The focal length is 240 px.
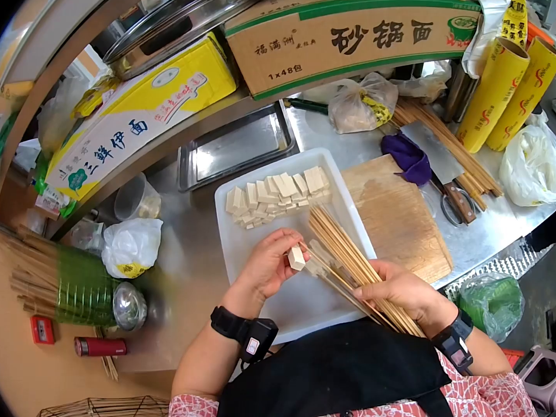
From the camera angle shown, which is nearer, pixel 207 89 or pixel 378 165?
pixel 207 89

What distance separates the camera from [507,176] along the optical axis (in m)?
0.440

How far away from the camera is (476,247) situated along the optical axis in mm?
435

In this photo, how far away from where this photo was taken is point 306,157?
51.2cm

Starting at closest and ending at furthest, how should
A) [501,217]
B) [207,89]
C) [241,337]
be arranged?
[241,337] → [207,89] → [501,217]

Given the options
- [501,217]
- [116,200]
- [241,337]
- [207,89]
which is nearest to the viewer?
[241,337]

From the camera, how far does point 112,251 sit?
0.536 meters

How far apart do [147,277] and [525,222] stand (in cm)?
117.3

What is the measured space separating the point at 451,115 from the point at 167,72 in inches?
30.66

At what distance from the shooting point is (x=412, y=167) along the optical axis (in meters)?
0.503

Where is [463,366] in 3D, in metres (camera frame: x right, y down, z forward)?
(0.221, 0.201, 0.180)

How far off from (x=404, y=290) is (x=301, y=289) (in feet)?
0.870

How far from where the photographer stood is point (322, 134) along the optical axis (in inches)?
27.63

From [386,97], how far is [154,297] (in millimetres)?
941

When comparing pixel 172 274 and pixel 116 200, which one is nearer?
pixel 116 200

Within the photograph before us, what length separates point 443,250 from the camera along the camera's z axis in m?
0.438

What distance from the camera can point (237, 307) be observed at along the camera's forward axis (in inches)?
12.07

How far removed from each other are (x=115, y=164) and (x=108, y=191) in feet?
0.490

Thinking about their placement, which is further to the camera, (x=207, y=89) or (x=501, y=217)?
(x=501, y=217)

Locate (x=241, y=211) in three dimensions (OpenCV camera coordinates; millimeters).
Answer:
(-81, 6, 521)

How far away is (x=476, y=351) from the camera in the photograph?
0.190 m

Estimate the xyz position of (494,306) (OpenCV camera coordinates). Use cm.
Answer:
(115.4, 53.8, 81.1)

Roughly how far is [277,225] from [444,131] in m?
0.549
